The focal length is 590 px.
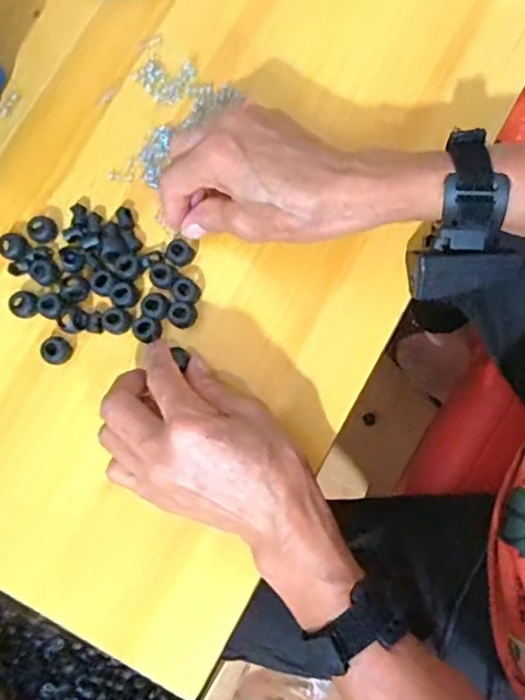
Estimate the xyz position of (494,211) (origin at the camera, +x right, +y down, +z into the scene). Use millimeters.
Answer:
(129, -76, 307)

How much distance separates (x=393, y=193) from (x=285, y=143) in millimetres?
64

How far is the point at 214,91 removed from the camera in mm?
411

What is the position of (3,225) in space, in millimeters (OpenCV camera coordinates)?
(-157, -79, 423)

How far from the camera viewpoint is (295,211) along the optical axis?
0.325m

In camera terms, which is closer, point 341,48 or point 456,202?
point 456,202

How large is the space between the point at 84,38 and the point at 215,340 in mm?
225

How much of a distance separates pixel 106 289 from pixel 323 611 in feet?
0.765

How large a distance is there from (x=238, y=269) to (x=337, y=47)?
6.51 inches

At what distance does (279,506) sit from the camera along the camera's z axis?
1.017ft

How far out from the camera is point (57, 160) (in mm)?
428

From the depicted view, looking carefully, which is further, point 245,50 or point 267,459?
point 245,50

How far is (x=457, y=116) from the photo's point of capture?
0.375m

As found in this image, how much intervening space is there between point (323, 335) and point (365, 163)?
0.365 feet

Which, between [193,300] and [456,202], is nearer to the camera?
[456,202]

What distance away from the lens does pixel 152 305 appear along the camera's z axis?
0.389 metres

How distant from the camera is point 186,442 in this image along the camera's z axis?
31.1 cm

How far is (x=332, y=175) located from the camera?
1.040 feet

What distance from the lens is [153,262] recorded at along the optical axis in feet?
1.308

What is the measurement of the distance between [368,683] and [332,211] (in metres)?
0.245

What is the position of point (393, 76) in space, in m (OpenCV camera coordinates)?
(0.092, -0.184, 0.393)
